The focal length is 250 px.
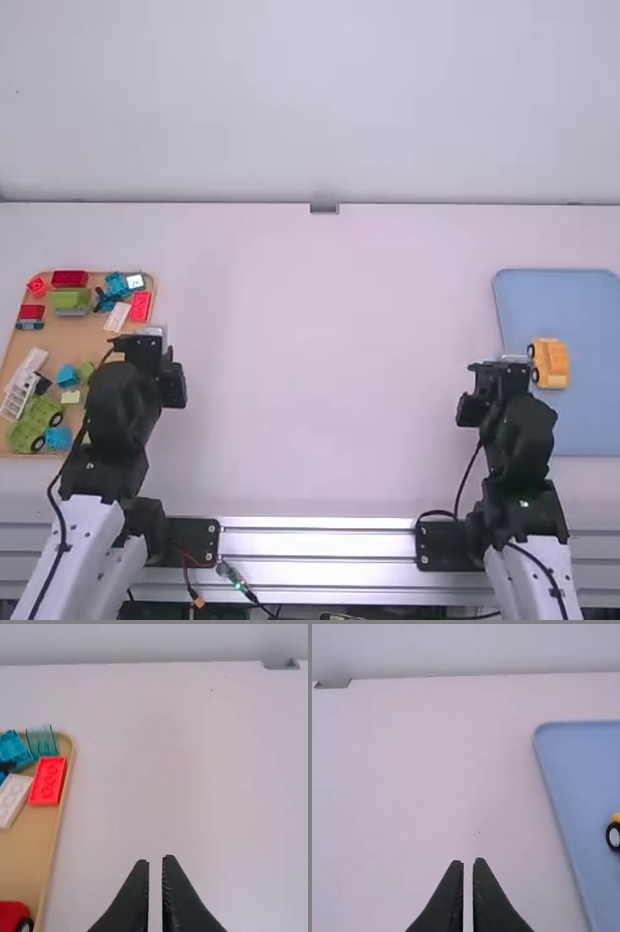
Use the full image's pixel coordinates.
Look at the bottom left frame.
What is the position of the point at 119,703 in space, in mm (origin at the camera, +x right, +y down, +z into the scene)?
(-54, -117, 398)

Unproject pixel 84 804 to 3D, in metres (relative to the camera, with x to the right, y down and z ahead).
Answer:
(-0.081, 0.031, 0.291)

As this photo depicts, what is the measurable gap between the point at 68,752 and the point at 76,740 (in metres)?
0.024

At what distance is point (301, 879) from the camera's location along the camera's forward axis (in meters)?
0.240

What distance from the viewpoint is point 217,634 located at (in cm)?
45.5

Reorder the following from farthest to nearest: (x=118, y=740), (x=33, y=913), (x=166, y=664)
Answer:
(x=166, y=664), (x=118, y=740), (x=33, y=913)

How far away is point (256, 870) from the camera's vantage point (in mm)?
246

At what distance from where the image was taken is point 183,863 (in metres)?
0.251

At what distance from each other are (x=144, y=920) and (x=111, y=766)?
266 millimetres

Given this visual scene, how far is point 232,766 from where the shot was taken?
1.059 feet

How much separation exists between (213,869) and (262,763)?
0.158 metres

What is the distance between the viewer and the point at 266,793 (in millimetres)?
298

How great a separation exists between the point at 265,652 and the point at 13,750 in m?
0.475

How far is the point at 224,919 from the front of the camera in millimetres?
221

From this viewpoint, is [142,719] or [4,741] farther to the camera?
[142,719]

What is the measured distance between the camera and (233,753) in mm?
336

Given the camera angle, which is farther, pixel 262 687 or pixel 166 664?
pixel 166 664
